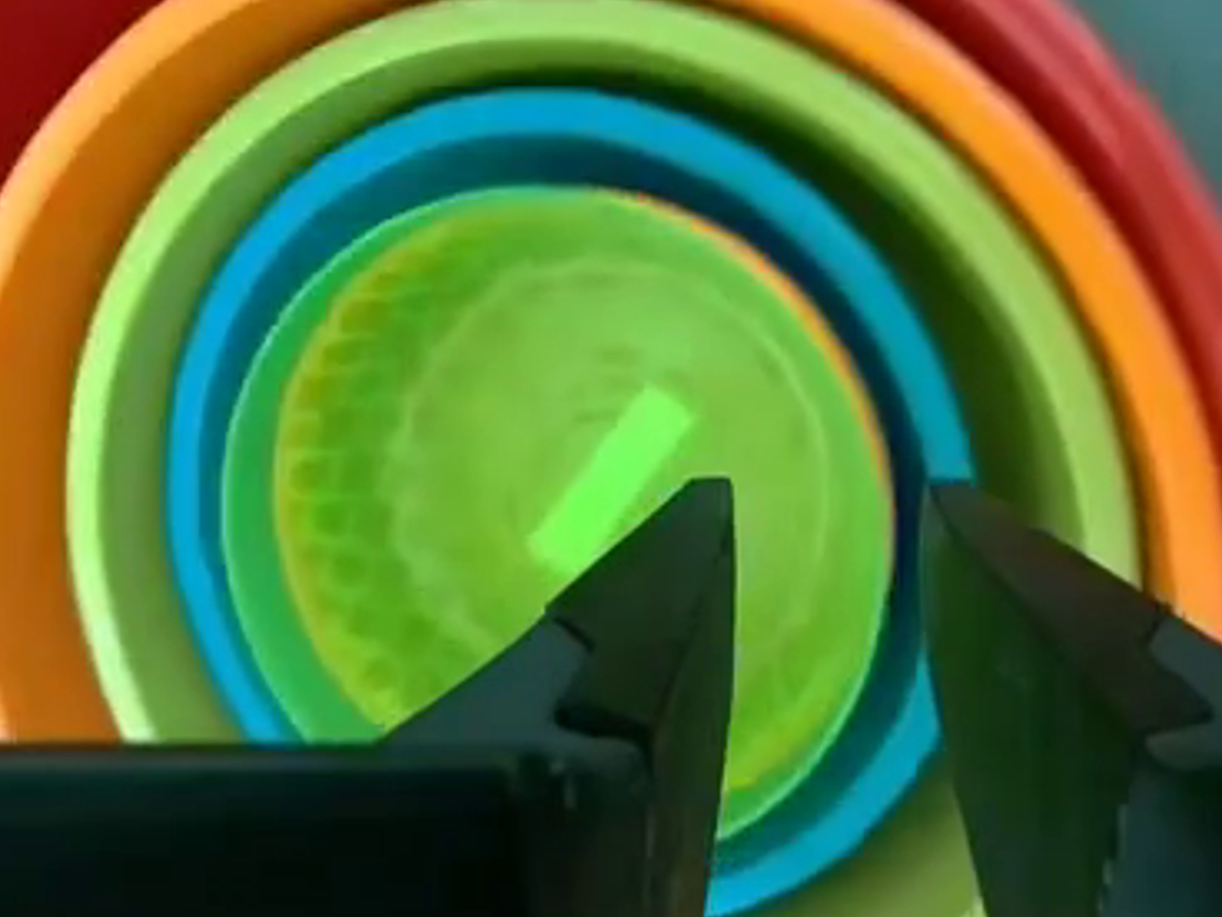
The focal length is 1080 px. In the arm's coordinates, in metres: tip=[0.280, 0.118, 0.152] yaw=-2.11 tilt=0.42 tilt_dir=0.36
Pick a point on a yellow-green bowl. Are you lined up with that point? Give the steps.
Yellow-green bowl: pixel (523, 453)
Spot straight below the gripper: (943, 384)
Error right in the picture: about -0.063 m
Error up in the picture: about -0.007 m
Picture right, in the arm's axes = (cos(yaw), sin(yaw)) = (cos(-2.11), sin(-2.11)) = (-0.513, -0.858)
Picture up, in the arm's axes = (-sin(yaw), cos(yaw)) = (0.858, -0.513)
Move = error right * picture right + error up * picture up = -0.063 * (-0.513, -0.858) + (-0.007) * (0.858, -0.513) = (0.026, 0.058) m
Target = tip + move = (0.280, 0.118) + (0.026, 0.058) = (0.306, 0.176) m
Distance to move = sqrt(0.026^2 + 0.058^2) = 0.064 m
Lined up (within 0.02 m)? 0.064 >= 0.02, so no
